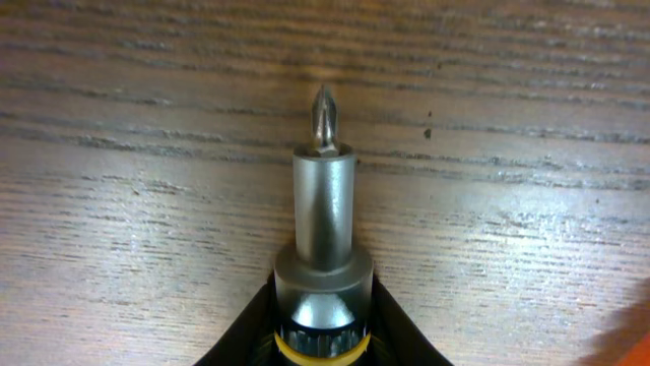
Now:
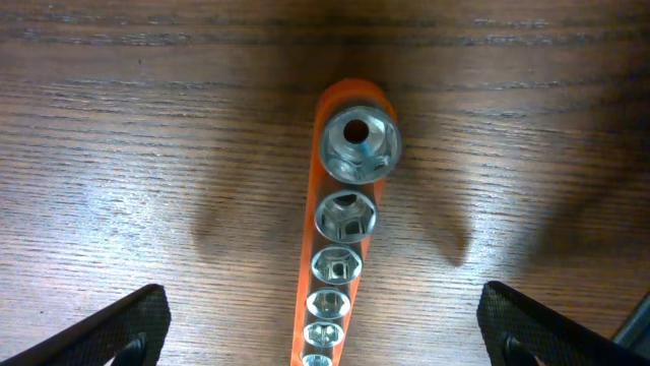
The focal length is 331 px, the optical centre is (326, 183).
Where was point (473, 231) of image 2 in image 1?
out of view
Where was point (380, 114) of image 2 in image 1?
moved
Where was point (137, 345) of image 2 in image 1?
on the gripper
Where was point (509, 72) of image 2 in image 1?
out of view
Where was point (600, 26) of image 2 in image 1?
out of view
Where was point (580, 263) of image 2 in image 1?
out of view
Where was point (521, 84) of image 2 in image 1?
out of view
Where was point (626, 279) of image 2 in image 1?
out of view
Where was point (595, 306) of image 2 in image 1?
out of view
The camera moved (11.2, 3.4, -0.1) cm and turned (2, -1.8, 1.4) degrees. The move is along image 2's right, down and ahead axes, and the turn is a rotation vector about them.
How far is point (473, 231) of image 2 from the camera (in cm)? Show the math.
In image 1: out of view, so can't triangulate
Depth by eye ≈ 9.8 cm
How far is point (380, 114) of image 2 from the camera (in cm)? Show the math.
In image 1: it moved, so can't triangulate
Depth by eye ≈ 6.5 cm
